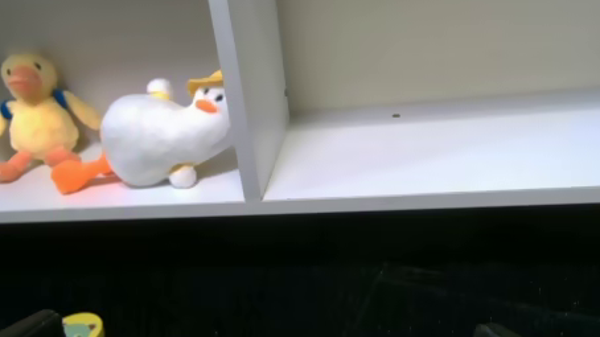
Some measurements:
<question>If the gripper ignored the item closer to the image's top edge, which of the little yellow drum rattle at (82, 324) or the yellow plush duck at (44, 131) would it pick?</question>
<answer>The little yellow drum rattle</answer>
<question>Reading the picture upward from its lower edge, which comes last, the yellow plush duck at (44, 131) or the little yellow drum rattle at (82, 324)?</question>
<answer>The yellow plush duck</answer>
